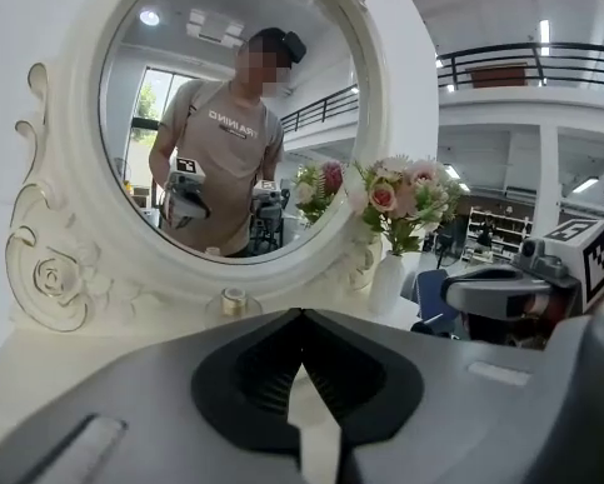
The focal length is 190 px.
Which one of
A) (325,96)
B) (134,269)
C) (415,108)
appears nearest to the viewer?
(134,269)

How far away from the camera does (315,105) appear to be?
411.5cm

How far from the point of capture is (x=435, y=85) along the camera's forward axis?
2.087ft

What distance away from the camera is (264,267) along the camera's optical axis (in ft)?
0.931

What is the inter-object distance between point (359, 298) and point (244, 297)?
0.307 metres

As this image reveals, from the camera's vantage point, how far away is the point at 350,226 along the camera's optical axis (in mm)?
346

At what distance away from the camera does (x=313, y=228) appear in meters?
0.366

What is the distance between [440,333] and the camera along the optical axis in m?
0.354

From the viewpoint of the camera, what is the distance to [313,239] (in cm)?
33.9

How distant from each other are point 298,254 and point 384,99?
36.4cm

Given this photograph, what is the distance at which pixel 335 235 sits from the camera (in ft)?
1.089

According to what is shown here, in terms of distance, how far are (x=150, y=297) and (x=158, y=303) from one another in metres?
0.013

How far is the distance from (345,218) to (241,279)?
0.680 ft

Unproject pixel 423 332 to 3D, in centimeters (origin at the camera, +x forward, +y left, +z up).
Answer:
(37.5, -27.6, -21.2)

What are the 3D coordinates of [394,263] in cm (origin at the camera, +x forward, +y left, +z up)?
(35.2, -18.2, -4.4)

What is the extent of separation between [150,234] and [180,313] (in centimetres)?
10.9

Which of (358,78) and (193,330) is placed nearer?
(193,330)

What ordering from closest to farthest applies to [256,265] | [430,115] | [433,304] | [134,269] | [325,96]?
[134,269], [256,265], [430,115], [433,304], [325,96]

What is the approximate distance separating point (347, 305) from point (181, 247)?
331 millimetres

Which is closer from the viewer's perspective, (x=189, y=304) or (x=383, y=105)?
(x=189, y=304)

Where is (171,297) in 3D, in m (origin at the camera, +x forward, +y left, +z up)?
(0.203, 0.159, -0.071)

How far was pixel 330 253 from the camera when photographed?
33.6 cm
